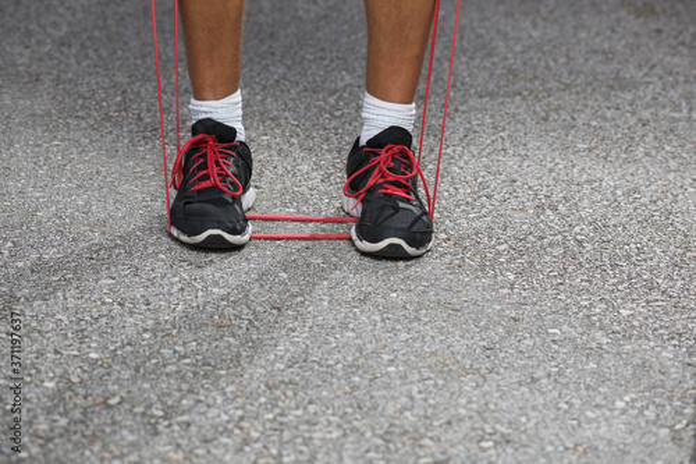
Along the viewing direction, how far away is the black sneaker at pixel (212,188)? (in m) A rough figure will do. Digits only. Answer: 1.6
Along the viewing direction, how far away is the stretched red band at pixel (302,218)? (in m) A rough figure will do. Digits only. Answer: 1.7
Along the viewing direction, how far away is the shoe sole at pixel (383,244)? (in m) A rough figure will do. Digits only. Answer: 1.6
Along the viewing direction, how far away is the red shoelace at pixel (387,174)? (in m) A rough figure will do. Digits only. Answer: 1.7
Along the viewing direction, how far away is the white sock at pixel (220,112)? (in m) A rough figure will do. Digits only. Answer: 1.7
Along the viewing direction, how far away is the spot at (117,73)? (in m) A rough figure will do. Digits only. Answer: 2.3
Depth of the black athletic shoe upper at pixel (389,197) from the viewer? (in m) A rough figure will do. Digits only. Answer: 1.7
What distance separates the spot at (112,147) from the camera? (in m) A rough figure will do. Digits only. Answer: 2.0
